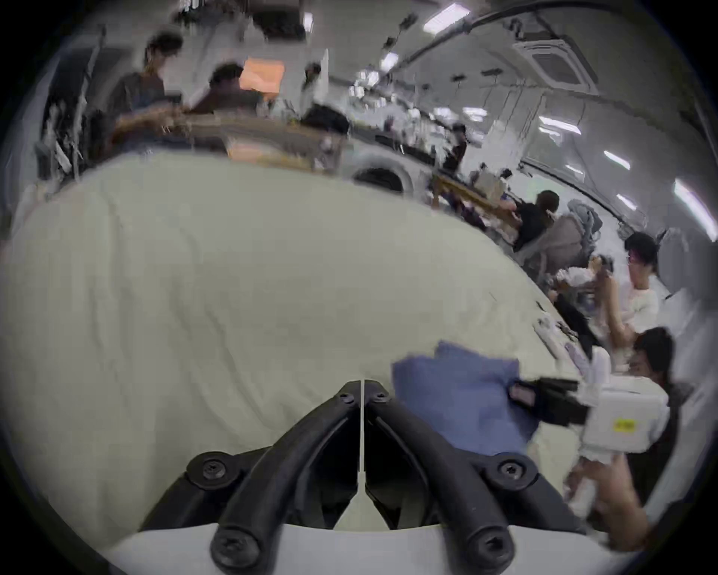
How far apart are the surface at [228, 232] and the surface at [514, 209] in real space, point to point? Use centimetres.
Roughly 171.9 cm.
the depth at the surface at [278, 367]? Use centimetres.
Roughly 16.7 cm.
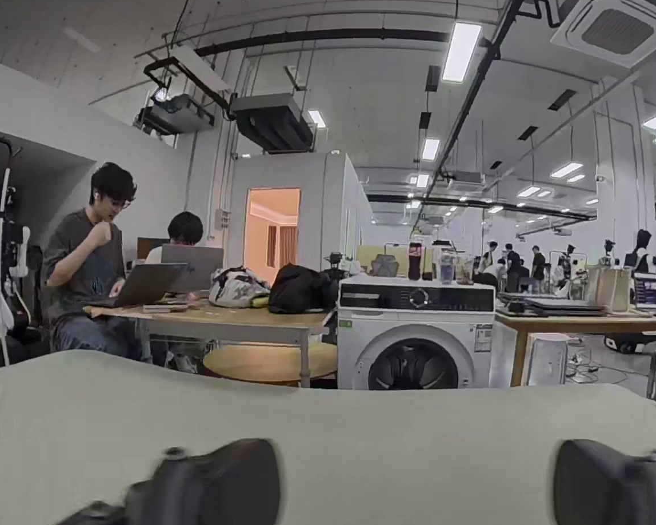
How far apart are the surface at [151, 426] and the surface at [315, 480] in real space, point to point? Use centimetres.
Roughly 38.0 cm.
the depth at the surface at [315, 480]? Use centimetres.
Roughly 43.2 cm.
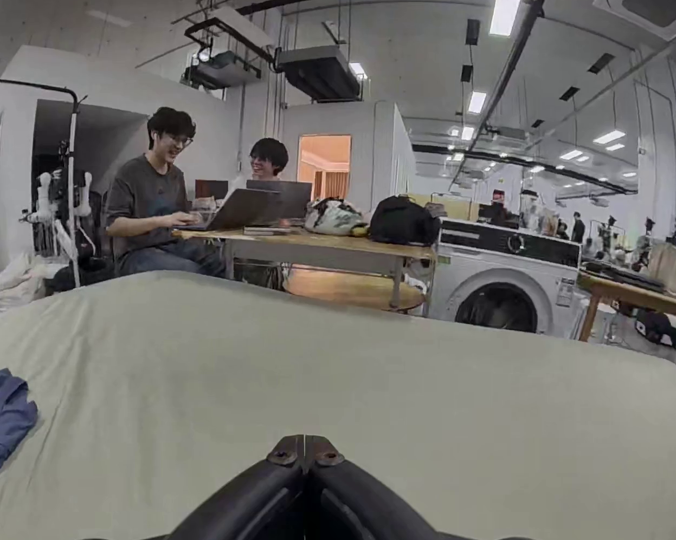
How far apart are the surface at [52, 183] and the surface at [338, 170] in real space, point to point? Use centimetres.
Roughly 526.0 cm.
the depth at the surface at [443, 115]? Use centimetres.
Roughly 712.4 cm.
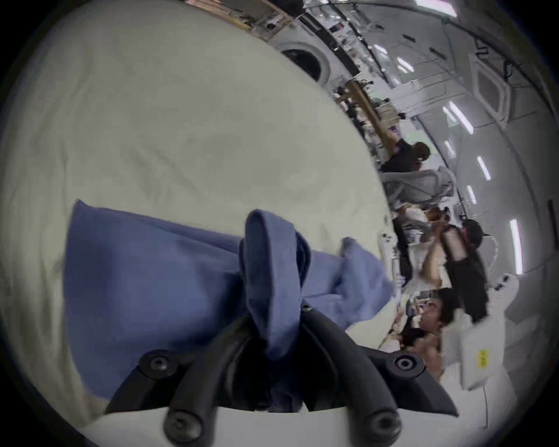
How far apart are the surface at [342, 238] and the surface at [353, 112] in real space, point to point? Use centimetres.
Roughly 501.5 cm.
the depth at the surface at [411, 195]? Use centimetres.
Roughly 102.7 cm.
